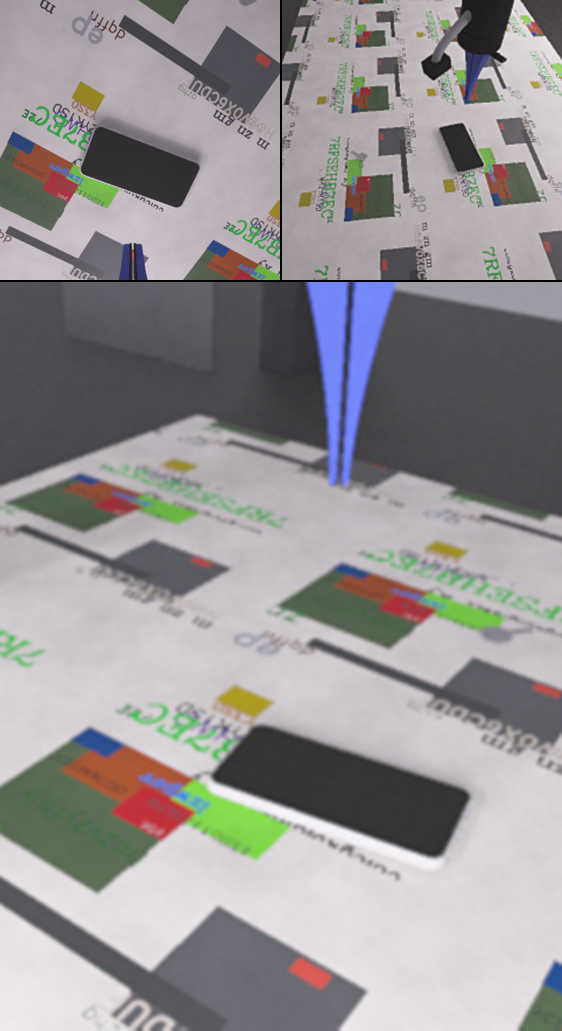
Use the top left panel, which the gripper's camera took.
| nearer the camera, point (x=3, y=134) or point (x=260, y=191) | point (x=3, y=134) |
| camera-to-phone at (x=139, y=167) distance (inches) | 12 |
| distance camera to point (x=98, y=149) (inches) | 12 |
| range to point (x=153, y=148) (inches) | 12 |
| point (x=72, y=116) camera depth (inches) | 12 |
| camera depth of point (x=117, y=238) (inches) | 13 |
